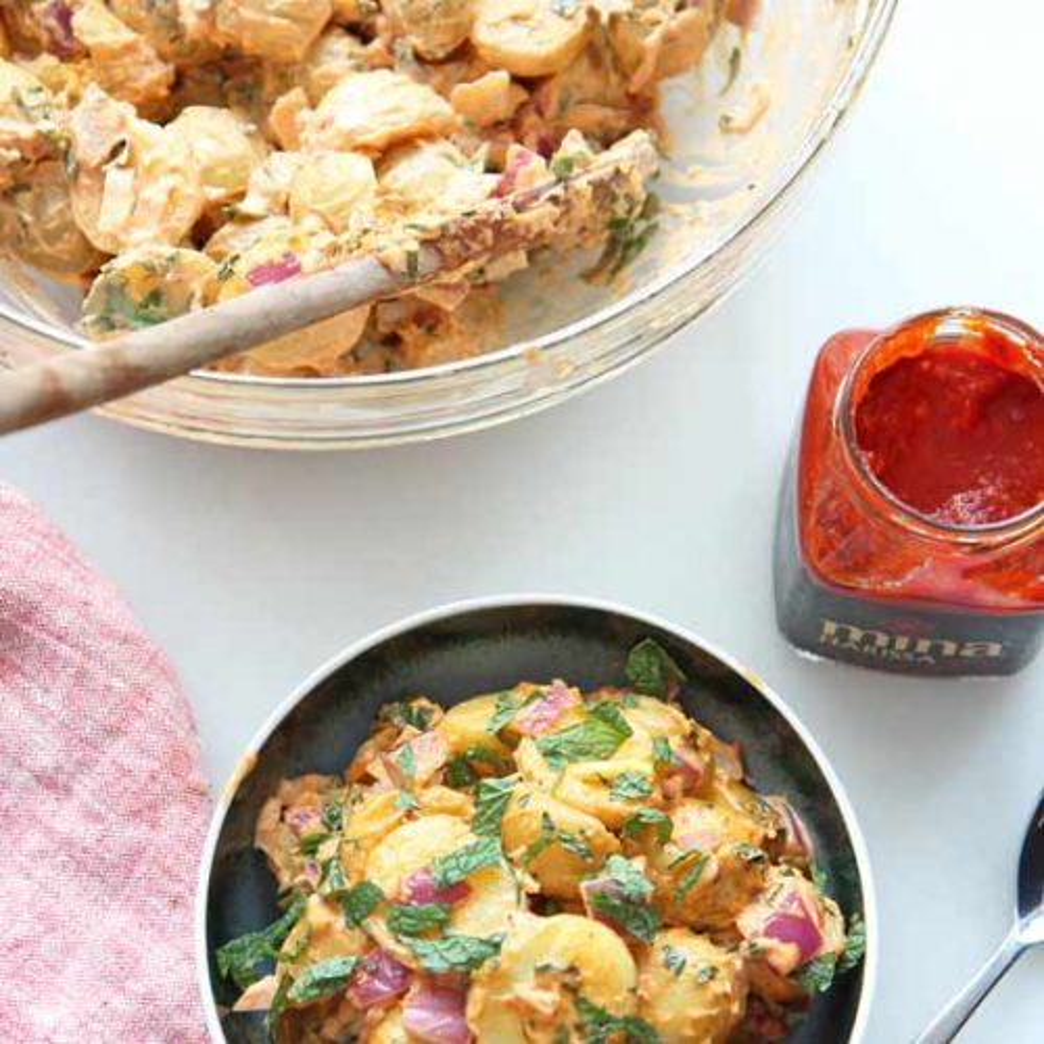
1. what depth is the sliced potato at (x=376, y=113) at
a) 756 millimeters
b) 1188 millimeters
a)
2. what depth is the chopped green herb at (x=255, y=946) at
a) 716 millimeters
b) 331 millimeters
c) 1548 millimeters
a)
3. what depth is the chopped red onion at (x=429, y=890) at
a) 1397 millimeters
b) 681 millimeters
b)
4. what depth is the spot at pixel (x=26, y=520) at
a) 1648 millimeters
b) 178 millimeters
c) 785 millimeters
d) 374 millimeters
c)
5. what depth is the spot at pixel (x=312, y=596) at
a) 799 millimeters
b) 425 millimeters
a)
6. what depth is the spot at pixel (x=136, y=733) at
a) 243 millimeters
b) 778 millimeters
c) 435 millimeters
b)
